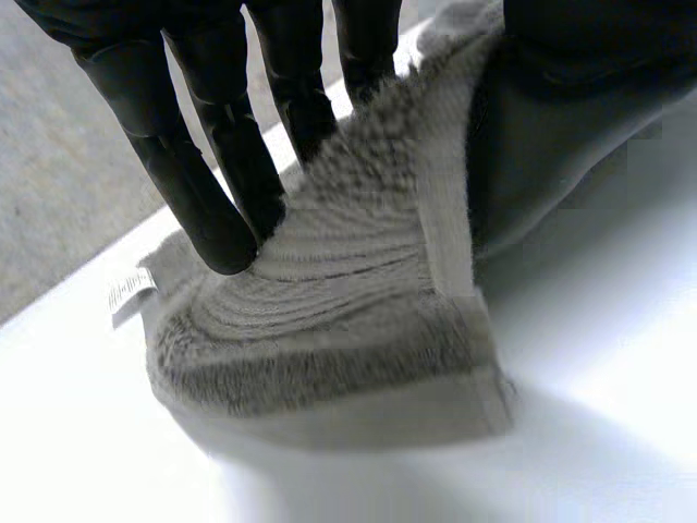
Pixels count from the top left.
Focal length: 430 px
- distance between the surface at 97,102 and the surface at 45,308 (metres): 0.286
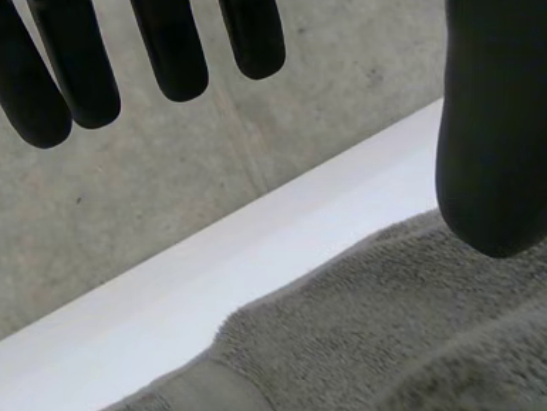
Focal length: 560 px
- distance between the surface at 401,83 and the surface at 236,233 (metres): 0.342
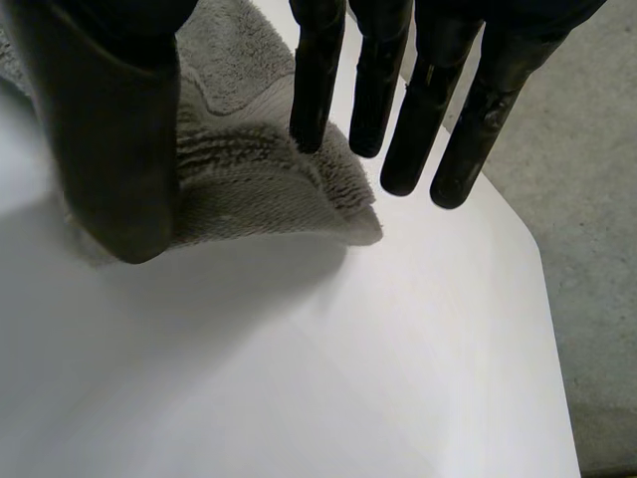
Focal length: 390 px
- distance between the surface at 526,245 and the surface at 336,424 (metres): 0.508
